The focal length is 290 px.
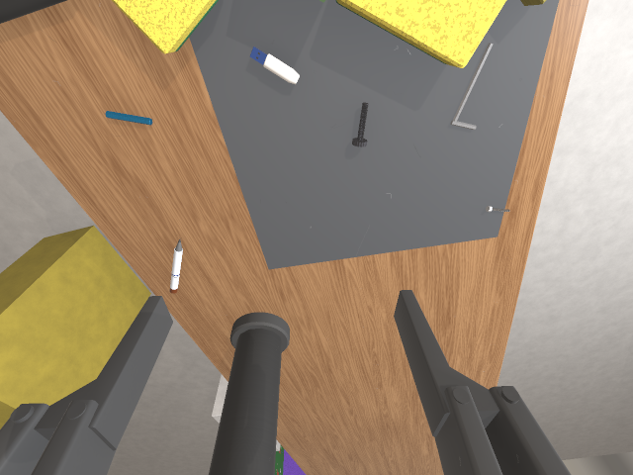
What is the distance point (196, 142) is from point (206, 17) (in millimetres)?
102

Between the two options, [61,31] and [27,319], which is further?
[27,319]

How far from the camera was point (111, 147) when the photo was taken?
0.938ft

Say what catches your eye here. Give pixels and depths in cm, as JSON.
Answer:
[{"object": "hex key", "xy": [468, 91], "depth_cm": 26.3}, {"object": "plug", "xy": [275, 65], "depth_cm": 23.9}, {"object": "marker", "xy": [23, 8], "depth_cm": 21.2}, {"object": "bolt", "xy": [360, 139], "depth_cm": 27.9}, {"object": "pen", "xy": [176, 267], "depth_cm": 36.6}]

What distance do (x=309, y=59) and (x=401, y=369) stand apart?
52.2 cm

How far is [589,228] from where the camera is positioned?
135.0cm

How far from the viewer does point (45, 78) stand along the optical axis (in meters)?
0.250

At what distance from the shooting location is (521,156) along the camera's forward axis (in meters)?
0.307

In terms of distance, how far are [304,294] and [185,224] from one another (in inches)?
7.20

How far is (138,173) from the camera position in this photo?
30.2 centimetres

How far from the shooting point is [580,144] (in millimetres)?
1114

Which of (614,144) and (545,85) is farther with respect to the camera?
(614,144)

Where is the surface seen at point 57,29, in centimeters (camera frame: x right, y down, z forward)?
(-20.4, -16.4, 23.0)

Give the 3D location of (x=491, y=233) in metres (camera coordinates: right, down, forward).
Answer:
(0.217, -0.006, 0.363)

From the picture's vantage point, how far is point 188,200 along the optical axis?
1.058ft

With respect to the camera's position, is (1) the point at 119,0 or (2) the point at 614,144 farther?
(2) the point at 614,144

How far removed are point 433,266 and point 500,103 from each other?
0.205m

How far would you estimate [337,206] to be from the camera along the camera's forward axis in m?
0.333
